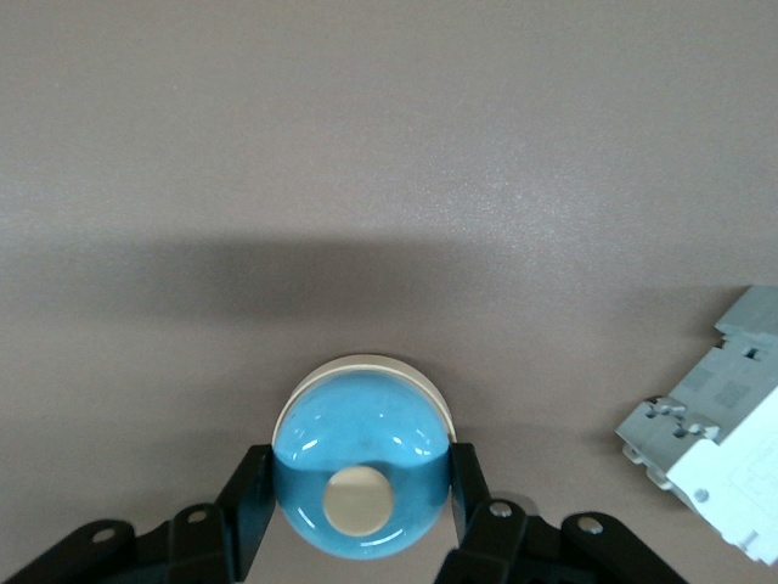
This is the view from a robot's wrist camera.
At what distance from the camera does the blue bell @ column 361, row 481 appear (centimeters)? Maybe 12.8 cm.
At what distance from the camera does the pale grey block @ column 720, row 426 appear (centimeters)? Maybe 13.7 cm.
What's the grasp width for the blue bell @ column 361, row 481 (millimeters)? That'd be about 53 mm.
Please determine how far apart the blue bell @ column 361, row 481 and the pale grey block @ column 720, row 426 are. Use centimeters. Around 10.6 cm.
